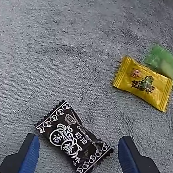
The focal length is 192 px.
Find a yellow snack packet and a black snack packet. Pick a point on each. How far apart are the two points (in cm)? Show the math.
Yellow snack packet: pixel (142, 82), depth ≈ 13.9 cm
Black snack packet: pixel (74, 139), depth ≈ 12.2 cm
Offset in the image plane ≈ 6.4 cm
Depth offset = 13.9 - 12.2 = 1.7 cm
Straight-line distance = sqrt(offset in the image plane^2 + depth offset^2) = sqrt(6.4^2 + 1.7^2) = 6.6 cm
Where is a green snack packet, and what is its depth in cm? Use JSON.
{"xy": [168, 66], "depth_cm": 15.0}
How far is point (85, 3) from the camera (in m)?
0.183
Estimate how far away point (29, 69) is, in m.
0.153
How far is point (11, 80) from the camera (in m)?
0.149
